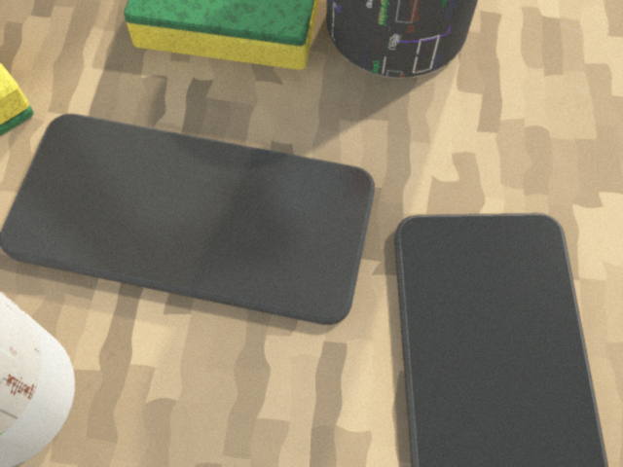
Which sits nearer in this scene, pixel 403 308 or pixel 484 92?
pixel 403 308

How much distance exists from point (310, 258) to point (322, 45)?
0.124 meters

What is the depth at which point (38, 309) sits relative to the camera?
303 mm

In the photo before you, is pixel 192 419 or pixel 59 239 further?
pixel 59 239

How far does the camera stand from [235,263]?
0.304m

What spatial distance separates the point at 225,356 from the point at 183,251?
49 mm

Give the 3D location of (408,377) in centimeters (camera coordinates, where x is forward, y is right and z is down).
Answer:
(28.5, 3.9, 5.8)

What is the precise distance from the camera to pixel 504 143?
340mm

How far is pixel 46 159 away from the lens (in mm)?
326

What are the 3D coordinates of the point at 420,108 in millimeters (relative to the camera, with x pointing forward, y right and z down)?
(348, 54, -62)

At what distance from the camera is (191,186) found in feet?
1.050

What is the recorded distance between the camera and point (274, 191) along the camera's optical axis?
319mm

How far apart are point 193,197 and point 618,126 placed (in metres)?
0.209

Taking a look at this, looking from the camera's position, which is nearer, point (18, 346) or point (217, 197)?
point (18, 346)

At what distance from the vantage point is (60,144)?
1.079ft

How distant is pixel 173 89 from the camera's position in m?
0.352

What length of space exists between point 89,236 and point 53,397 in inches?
2.93
